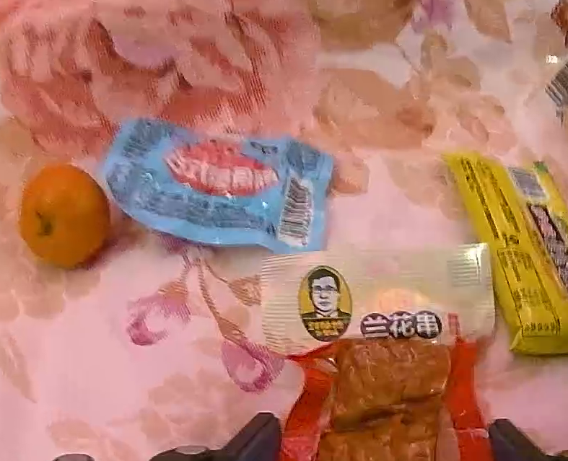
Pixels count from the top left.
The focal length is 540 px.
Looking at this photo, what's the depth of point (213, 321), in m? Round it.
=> It's 0.18 m away.
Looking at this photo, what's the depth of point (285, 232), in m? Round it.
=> It's 0.20 m away.
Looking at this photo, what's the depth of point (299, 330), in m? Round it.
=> It's 0.17 m away.
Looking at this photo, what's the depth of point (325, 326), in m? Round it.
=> It's 0.17 m away.
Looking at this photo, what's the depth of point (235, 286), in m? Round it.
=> It's 0.19 m away.
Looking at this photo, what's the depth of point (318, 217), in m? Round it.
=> It's 0.20 m away.
